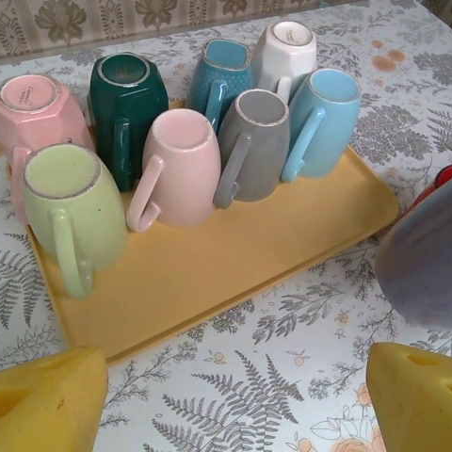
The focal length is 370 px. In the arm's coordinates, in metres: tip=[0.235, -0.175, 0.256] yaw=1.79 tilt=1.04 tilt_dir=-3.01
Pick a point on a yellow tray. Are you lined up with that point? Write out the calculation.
Yellow tray: at (211, 283)
Where the gripper would land if lowered straight down: (196, 433)
Error right in the image ~ 0.008 m
Error up in the image ~ 0.129 m
Image right, in the arm's axes = (cos(yaw), sin(yaw)) = (cos(1.79), sin(1.79)) = (-0.217, 0.976)
Image up, in the arm's axes = (-sin(yaw), cos(yaw)) = (-0.976, -0.217)
Move = error right * image right + error up * image up = 0.008 * (-0.217, 0.976) + 0.129 * (-0.976, -0.217) = (-0.128, -0.020) m
New position = tip + move = (0.235, -0.175) + (-0.128, -0.020) = (0.107, -0.195) m
Distance to move = sqrt((-0.128)**2 + (-0.020)**2) = 0.130 m
Lined up (within 0.02 m)? 0.130 >= 0.02, so no
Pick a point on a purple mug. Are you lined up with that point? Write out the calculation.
Purple mug: at (444, 252)
Where the gripper would land if lowered straight down: (196, 433)
Error right in the image ~ 0.132 m
Error up in the image ~ 0.080 m
Image right, in the arm's axes = (cos(yaw), sin(yaw)) = (cos(1.79), sin(1.79)) = (-0.217, 0.976)
Image up, in the arm's axes = (-sin(yaw), cos(yaw)) = (-0.976, -0.217)
Move = error right * image right + error up * image up = 0.132 * (-0.217, 0.976) + 0.080 * (-0.976, -0.217) = (-0.107, 0.111) m
New position = tip + move = (0.235, -0.175) + (-0.107, 0.111) = (0.128, -0.064) m
Distance to move = sqrt((-0.107)**2 + 0.111**2) = 0.154 m
Lined up (within 0.02 m)? 0.154 >= 0.02, so no
